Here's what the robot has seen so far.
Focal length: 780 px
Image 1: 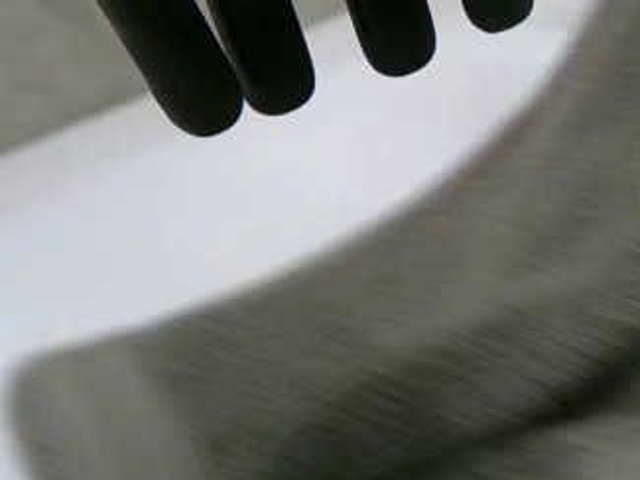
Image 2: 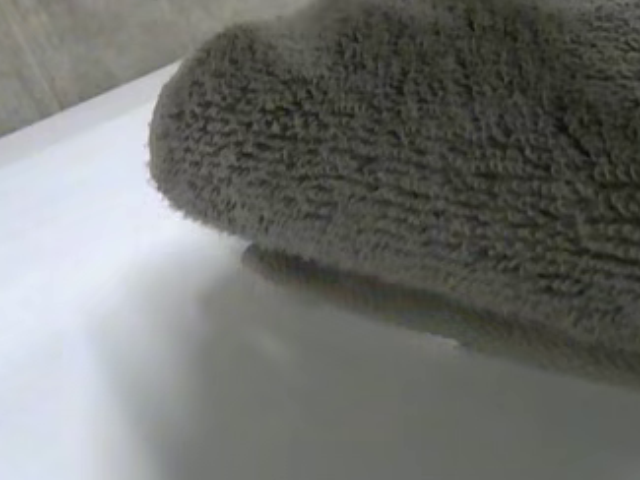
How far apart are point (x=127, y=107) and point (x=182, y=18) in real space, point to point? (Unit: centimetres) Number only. 13
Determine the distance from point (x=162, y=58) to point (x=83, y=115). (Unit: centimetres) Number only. 10
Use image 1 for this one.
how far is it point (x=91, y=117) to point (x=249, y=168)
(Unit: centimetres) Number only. 26
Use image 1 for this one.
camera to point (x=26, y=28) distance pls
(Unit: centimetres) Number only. 68
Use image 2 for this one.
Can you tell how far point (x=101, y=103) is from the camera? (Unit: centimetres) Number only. 62
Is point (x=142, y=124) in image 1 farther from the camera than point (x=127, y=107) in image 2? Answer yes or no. Yes
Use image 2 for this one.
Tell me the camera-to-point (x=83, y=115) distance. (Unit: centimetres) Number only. 60
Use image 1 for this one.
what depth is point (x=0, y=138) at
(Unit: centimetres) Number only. 70
